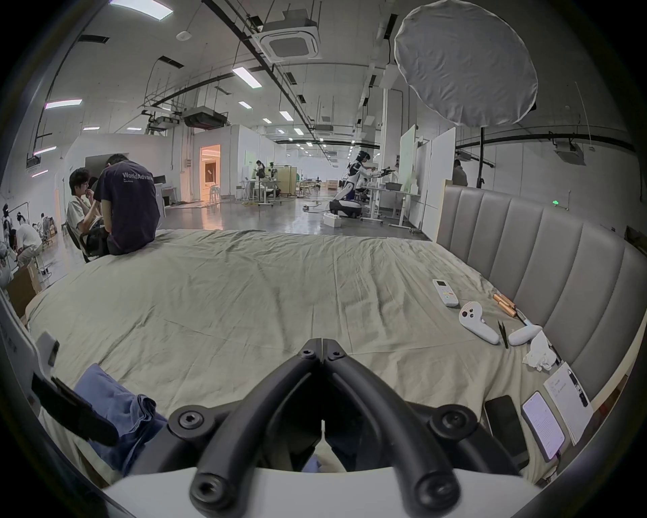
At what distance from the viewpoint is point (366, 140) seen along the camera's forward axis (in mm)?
6194

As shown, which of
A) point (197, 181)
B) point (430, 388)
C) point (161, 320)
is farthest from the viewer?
point (197, 181)

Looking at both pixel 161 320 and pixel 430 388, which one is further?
pixel 161 320

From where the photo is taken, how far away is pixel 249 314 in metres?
0.392

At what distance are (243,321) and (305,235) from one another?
2.187 feet

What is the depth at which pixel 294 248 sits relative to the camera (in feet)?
2.612

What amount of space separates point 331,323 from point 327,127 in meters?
8.030

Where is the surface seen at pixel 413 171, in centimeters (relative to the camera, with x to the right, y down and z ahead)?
(178.8, -173.0, 327.0)

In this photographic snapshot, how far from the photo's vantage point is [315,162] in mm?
6581

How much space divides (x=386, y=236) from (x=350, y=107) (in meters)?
6.291

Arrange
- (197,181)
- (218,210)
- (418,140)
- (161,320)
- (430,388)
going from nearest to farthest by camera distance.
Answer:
(430,388), (161,320), (418,140), (218,210), (197,181)

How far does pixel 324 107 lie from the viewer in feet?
19.905

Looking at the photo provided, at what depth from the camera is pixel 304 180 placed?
22.087 ft

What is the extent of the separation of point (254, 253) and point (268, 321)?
15.67 inches

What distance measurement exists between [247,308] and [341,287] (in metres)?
0.254

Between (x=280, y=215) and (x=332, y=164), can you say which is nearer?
(x=280, y=215)

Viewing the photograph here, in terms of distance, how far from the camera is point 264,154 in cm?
657.9

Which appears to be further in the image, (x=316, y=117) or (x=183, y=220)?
(x=316, y=117)

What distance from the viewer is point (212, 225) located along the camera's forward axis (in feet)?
11.139

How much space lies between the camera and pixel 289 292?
0.489 metres

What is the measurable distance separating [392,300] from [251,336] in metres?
0.352

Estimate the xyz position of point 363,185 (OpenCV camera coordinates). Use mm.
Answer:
(895, -1649, 4055)

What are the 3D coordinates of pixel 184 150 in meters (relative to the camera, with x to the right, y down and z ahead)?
(-5.247, -4.070, 5.166)
